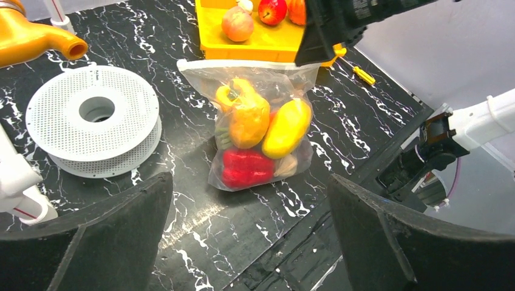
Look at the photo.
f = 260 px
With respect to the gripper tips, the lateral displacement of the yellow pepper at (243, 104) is 12 mm to the left.
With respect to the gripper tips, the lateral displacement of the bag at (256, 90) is 8 mm to the right.
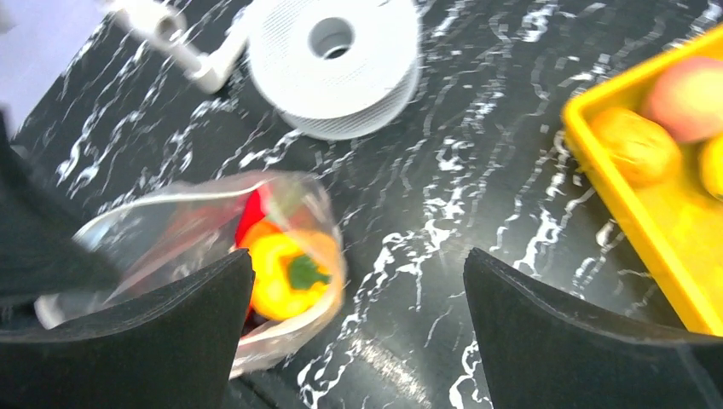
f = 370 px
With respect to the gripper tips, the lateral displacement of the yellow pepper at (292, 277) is 49 mm to the left.
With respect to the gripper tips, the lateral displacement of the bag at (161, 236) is 138 mm to the left.
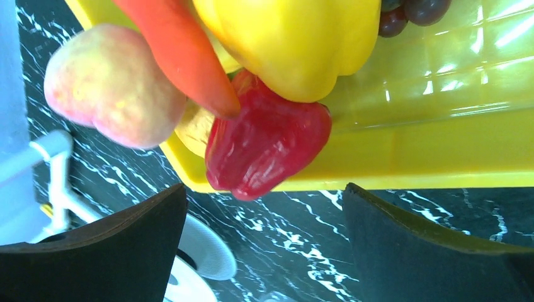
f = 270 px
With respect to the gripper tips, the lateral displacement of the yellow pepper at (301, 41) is 15 mm to the right.
